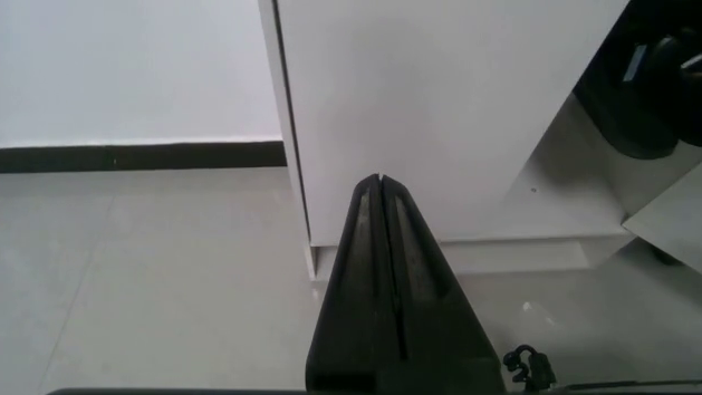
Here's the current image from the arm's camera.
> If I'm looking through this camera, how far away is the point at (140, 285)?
54.1 centimeters
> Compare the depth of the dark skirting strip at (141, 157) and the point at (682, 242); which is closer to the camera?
the point at (682, 242)
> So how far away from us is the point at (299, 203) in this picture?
38.8 centimeters
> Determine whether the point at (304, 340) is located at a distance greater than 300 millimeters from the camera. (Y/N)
Y
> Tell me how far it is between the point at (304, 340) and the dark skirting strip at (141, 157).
41.2 centimeters
